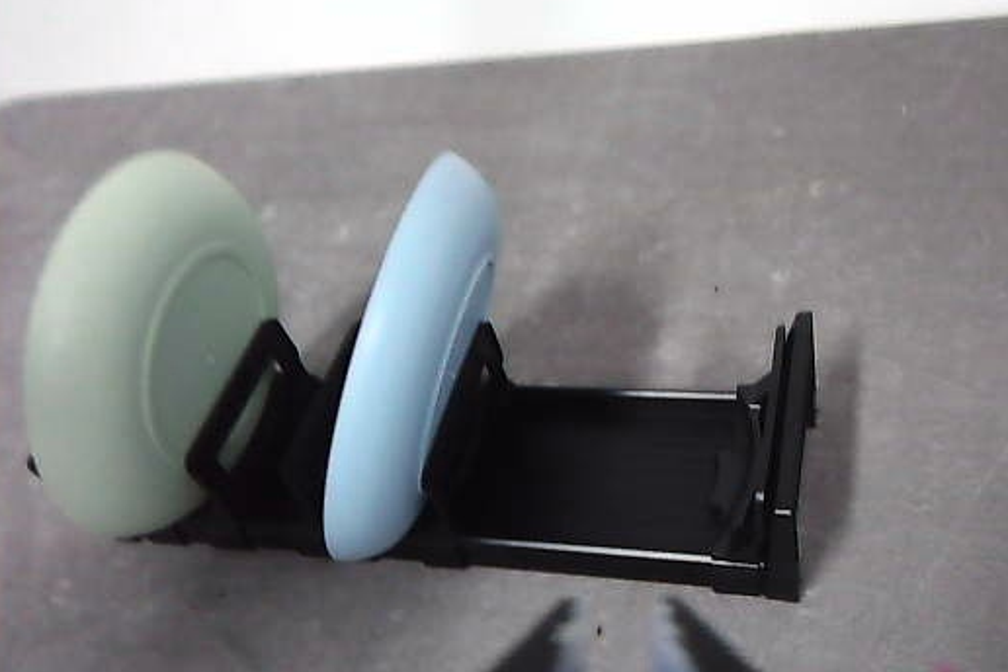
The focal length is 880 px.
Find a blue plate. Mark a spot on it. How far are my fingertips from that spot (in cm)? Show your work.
Where the fingertips would meet: pixel (620, 620), depth ≈ 13.4 cm
Blue plate: pixel (413, 358), depth ≈ 33.9 cm
Ahead = object depth - fingertip depth = 33.9 - 13.4 = 20.5 cm
Right of the fingertips ≈ -8.0 cm
Down from the fingertips ≈ -6.1 cm
Total distance = √(ahead² + right² + down²) = √(20.5² + (-8.0)² + (-6.1)²) = 22.8 cm
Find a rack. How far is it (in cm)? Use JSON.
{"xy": [606, 475], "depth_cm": 48.0}
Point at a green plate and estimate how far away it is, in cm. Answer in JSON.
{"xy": [147, 336], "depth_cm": 39.4}
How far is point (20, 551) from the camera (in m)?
0.532
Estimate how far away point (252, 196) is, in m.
0.713
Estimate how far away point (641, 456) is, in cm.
48.3
